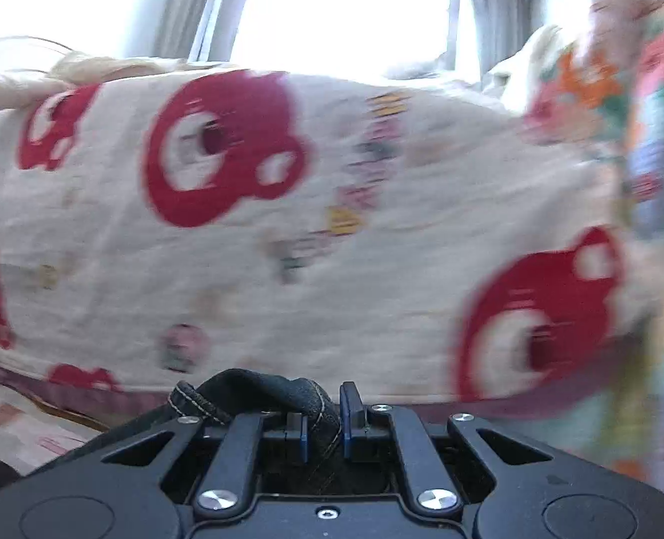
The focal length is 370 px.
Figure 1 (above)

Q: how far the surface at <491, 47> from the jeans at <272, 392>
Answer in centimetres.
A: 303.9cm
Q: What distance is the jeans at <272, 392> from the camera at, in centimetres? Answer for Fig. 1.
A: 11.1cm
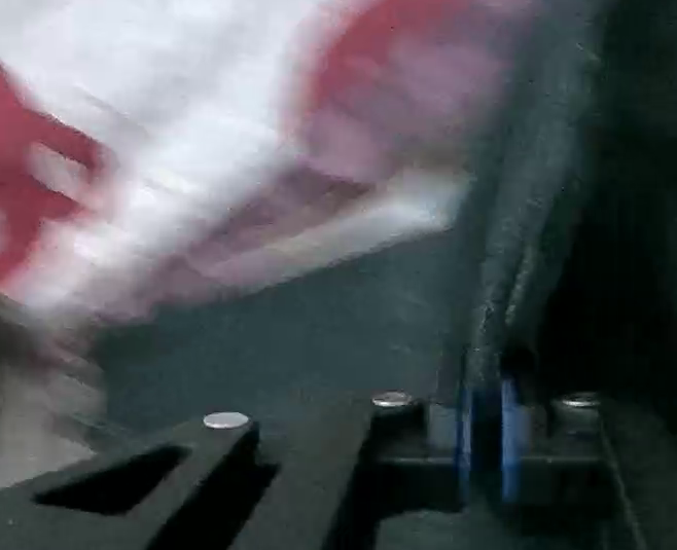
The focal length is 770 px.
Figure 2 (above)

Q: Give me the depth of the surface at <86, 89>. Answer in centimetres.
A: 46.1cm
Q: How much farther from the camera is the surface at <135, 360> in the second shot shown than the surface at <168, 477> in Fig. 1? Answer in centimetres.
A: 43.4cm
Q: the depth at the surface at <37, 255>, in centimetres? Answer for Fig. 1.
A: 47.7cm
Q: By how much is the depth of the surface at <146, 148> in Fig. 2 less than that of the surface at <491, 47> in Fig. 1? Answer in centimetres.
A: 179.8cm
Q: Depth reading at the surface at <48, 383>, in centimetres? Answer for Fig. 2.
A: 51.7cm
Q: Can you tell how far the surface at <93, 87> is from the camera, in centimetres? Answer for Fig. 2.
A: 45.9cm
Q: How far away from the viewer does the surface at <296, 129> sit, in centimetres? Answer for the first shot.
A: 43.5cm
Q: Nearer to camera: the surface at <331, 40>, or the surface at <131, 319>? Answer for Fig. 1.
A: The surface at <131, 319>
